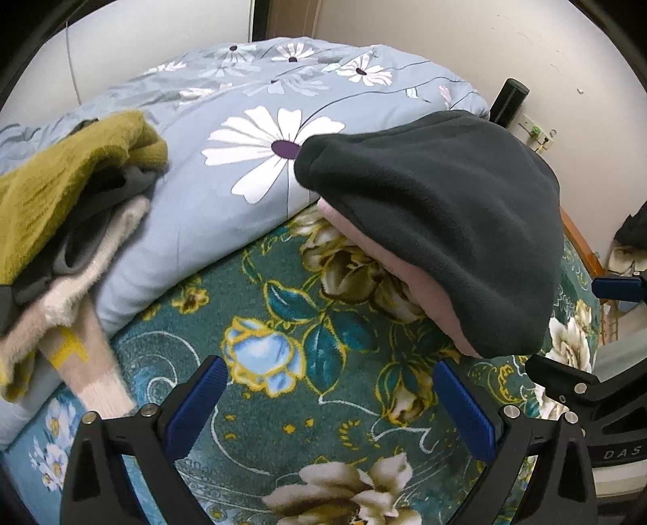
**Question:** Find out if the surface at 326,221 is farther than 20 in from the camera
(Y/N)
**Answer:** N

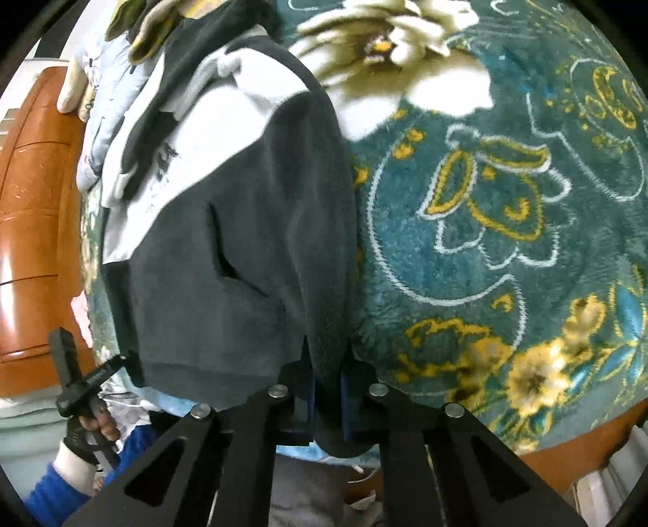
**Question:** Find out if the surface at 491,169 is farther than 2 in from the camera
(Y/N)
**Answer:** Y

